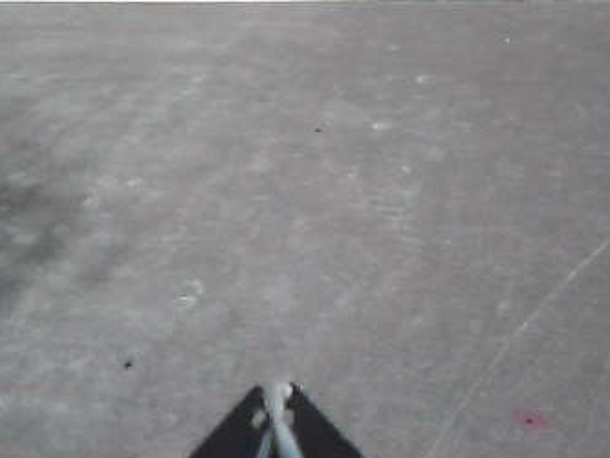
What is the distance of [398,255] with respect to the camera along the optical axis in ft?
1.30

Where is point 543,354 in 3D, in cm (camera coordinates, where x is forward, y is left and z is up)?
(32.8, -9.4, -5.0)

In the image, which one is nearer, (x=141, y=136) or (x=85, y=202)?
(x=85, y=202)

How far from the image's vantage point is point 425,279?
0.38m

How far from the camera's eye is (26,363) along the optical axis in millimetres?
342

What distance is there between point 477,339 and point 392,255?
0.234 feet

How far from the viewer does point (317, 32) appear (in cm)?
69.6

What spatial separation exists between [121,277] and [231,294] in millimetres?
58

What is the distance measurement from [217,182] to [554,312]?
20.8 cm

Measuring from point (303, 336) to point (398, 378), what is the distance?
0.153 ft

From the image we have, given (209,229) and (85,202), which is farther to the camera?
(85,202)

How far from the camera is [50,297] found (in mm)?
383

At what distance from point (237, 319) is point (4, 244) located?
0.15m

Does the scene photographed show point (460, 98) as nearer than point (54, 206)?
No

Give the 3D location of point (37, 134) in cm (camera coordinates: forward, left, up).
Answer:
(54.8, 17.9, 6.3)

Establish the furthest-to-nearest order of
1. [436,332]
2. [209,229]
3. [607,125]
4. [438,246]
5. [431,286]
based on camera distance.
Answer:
[607,125], [209,229], [438,246], [431,286], [436,332]

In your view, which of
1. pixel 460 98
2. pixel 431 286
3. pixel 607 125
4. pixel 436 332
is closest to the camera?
pixel 436 332

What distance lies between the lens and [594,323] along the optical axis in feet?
1.13

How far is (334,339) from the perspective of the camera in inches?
13.55

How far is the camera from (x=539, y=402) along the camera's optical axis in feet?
1.00

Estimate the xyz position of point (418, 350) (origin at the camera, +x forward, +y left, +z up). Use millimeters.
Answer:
(335, -46, -49)

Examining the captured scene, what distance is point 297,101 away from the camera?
0.57m

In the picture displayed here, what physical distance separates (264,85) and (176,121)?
8.0 cm
